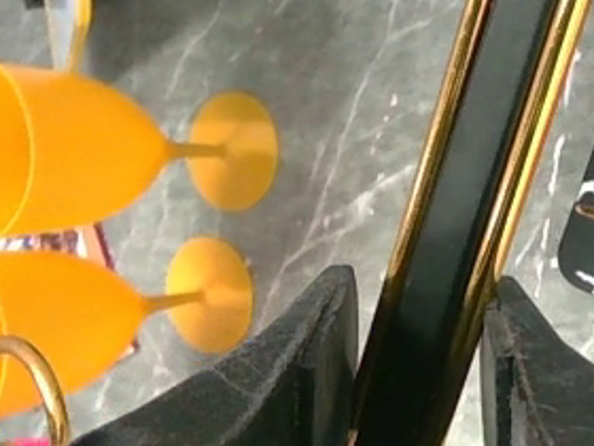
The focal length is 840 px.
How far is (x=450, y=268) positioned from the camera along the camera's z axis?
129 millimetres

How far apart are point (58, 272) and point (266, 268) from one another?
0.13 metres

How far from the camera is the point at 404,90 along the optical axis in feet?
1.49

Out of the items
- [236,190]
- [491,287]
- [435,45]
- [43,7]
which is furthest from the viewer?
[43,7]

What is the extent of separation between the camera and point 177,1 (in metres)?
0.56

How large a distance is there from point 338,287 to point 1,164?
35.5 cm

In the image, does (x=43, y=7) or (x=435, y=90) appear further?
(x=43, y=7)

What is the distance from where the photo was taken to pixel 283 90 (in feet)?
1.67

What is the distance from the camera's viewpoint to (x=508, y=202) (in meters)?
0.12

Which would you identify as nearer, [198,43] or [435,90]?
[435,90]

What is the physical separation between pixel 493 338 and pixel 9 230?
325 millimetres

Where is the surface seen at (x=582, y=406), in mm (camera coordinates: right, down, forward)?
(29, 19, 81)

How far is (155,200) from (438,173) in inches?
18.39

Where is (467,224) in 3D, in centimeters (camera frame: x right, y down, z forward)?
(2.6, 0.0, 12.6)

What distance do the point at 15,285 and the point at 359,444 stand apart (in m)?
0.30

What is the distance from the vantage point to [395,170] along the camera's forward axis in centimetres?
46.0

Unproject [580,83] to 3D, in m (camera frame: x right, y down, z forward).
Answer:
(0.138, -0.068, 0.389)

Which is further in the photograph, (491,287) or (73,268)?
(73,268)

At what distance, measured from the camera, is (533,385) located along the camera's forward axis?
8.9cm

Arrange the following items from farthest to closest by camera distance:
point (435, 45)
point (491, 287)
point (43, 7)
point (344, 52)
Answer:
point (43, 7) > point (344, 52) > point (435, 45) > point (491, 287)

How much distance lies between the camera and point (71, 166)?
401mm

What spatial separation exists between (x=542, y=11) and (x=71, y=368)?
1.205 feet

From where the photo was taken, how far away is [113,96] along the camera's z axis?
0.44 metres
